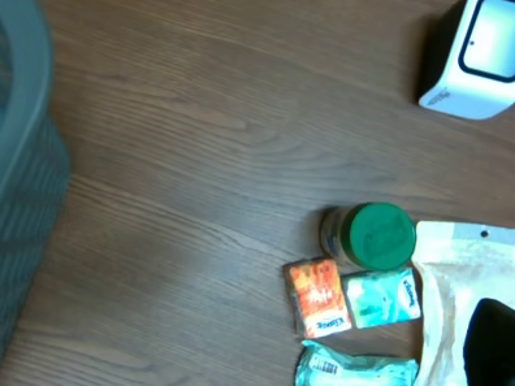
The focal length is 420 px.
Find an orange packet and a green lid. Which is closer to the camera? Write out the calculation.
Orange packet: at (314, 283), depth ≈ 43.9 cm
Green lid: at (377, 234), depth ≈ 39.7 cm
Depths: 39.7 < 43.9
Closer to the camera: green lid
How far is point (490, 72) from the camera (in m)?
0.445
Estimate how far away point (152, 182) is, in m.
0.475
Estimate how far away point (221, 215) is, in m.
0.475
